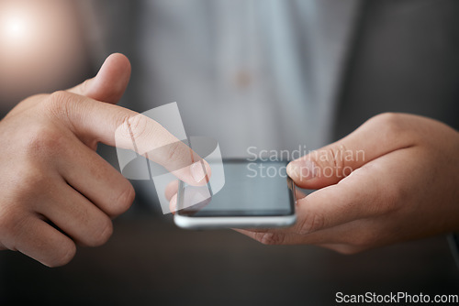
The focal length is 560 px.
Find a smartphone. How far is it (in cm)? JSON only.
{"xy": [240, 198], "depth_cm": 32.8}
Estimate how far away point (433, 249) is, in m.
0.468
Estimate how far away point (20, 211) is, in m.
0.345
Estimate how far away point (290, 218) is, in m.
0.302
